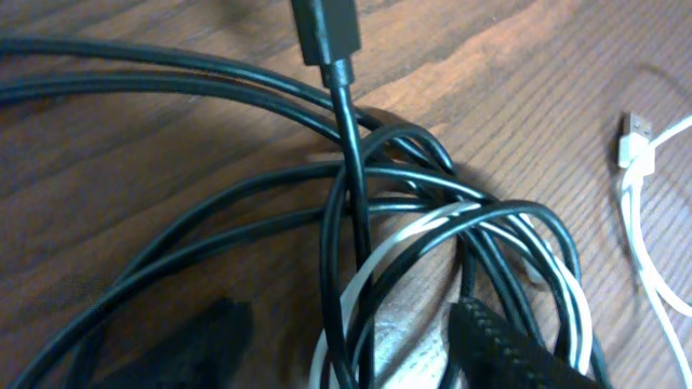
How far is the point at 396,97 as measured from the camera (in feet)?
0.405

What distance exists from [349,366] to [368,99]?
0.271 ft

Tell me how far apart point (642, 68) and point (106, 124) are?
22.7 cm

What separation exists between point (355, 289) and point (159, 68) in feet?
0.277

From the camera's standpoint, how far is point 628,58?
167 millimetres

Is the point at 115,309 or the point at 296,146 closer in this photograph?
the point at 115,309

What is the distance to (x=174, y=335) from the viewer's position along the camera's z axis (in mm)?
71

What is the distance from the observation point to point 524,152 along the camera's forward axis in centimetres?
14.0

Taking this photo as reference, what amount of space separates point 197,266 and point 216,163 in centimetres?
3.0

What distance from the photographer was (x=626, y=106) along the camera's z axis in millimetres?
164

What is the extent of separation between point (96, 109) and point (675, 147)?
24.2 cm

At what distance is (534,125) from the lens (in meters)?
0.143

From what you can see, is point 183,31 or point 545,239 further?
point 545,239

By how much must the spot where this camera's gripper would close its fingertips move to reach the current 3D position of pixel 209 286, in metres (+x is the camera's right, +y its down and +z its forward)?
(-0.038, -0.008, 0.002)

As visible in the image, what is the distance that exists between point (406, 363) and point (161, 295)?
0.077 m

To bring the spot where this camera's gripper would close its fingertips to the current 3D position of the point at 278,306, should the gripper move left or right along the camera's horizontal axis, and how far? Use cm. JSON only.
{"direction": "left", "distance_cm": 2.0}

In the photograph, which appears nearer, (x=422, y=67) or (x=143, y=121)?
(x=143, y=121)

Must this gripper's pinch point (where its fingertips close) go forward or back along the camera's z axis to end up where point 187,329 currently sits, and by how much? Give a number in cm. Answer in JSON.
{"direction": "back", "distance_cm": 2.1}

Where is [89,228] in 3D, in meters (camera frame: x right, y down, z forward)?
(-0.067, 0.009, 0.090)

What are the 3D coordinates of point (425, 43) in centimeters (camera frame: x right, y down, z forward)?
(2.9, -5.6, 13.0)

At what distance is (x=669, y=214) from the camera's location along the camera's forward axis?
0.544ft

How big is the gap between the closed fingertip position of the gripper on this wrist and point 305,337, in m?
0.018

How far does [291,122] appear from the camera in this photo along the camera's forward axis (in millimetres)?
110

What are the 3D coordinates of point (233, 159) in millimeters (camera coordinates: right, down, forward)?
(-34, -11, 103)

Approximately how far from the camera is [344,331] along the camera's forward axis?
0.303ft
